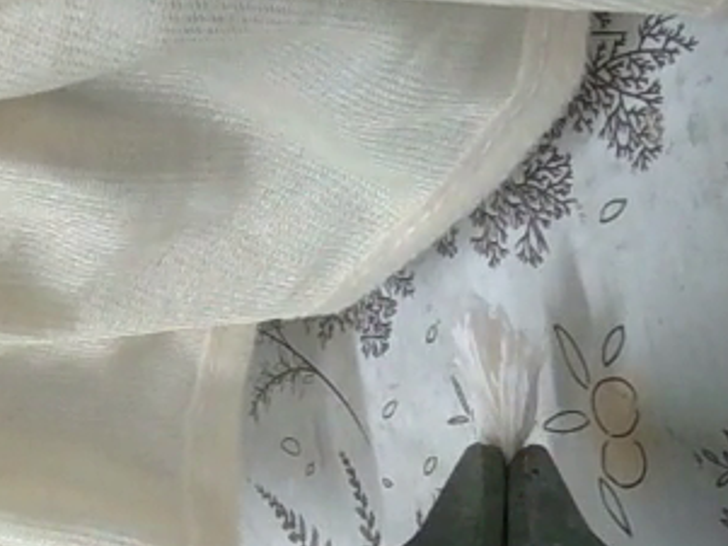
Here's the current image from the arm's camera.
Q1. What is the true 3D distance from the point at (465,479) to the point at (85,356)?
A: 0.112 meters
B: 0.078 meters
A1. B: 0.078 meters

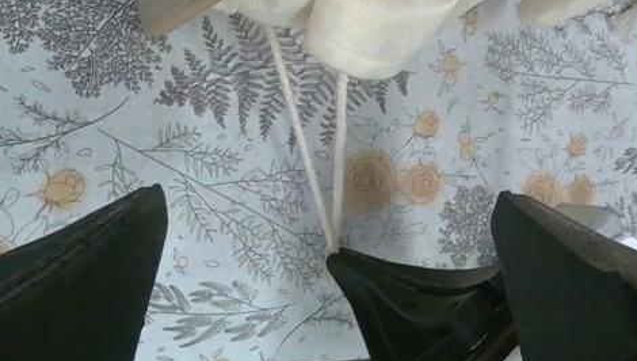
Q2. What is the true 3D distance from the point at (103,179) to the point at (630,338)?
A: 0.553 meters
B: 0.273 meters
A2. B: 0.273 meters

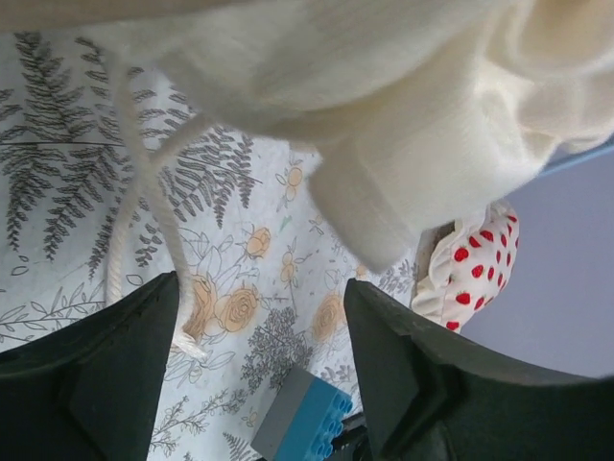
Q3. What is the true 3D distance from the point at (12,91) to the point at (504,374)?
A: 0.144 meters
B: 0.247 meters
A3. A: 0.144 meters

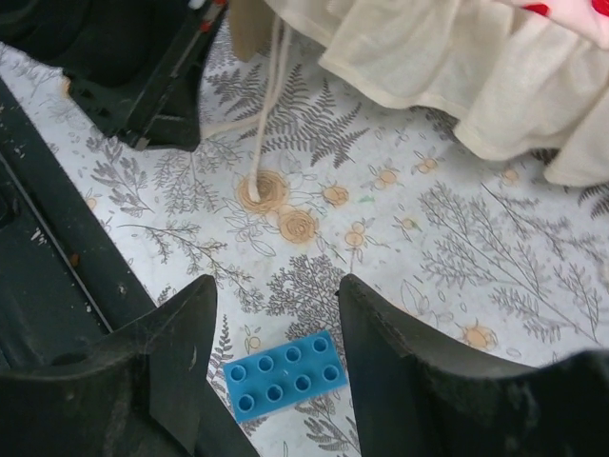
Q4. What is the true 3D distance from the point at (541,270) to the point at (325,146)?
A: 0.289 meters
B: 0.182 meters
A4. B: 0.182 meters

